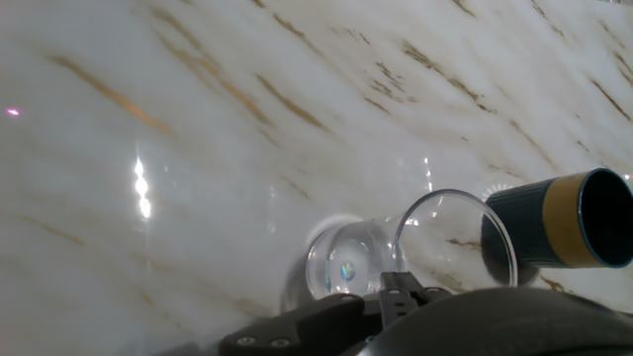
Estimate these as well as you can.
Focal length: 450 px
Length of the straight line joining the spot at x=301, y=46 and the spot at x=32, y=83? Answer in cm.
20.1 cm.
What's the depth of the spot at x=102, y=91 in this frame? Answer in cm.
30.5 cm.
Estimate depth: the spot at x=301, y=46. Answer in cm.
38.4 cm.
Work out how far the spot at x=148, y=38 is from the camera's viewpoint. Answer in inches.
12.8 in.
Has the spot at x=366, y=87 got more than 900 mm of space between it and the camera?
No.
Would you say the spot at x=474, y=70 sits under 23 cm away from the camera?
No.
